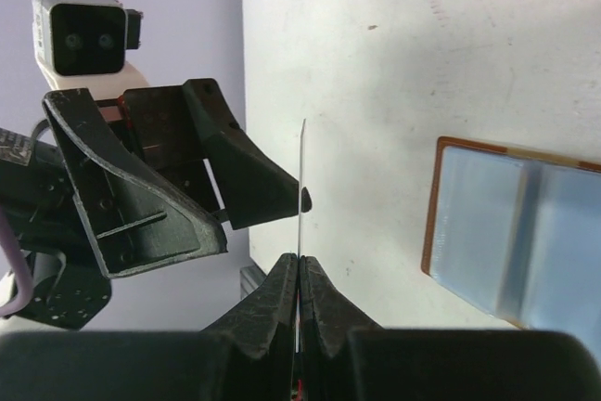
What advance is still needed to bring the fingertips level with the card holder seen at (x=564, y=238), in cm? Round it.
4
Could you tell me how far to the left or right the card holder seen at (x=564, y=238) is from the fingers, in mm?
137 right
